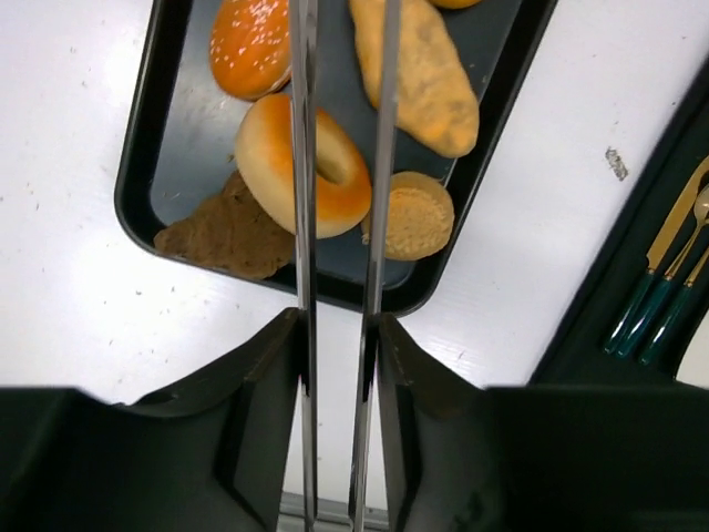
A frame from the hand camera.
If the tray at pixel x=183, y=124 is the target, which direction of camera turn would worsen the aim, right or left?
right
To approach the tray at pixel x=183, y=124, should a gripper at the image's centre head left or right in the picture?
left
